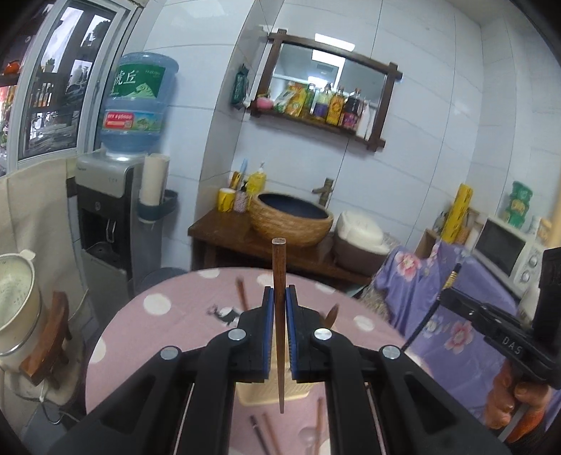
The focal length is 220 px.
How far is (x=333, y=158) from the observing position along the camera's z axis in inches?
45.59

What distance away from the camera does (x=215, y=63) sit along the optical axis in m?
0.67

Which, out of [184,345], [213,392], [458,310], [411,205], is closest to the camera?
[213,392]

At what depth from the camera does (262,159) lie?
1.19m

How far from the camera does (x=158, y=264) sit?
3.194 ft

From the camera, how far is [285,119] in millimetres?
1107

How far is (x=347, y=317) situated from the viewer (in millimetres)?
588

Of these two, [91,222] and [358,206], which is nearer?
[91,222]

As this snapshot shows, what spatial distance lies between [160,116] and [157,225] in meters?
0.48

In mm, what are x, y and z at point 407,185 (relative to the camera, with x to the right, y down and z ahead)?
(772, -262, 1162)

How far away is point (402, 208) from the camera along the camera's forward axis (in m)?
1.22

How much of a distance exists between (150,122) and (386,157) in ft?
3.89

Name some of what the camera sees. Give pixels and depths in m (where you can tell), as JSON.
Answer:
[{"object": "pink polka-dot table", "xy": [165, 314], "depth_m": 0.423}, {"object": "brown wooden chopstick", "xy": [278, 282], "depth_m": 0.115}, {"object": "woven basin", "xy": [292, 219], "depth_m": 0.837}, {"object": "water dispenser", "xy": [107, 218]}, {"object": "rice cooker", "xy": [358, 239], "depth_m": 0.787}]

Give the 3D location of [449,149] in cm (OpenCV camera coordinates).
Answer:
(108.3, -51.6, 103.9)

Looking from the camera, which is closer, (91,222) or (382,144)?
(91,222)

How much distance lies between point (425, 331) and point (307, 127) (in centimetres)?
124.0

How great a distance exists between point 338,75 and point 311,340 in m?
1.32

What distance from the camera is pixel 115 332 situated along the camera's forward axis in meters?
0.32
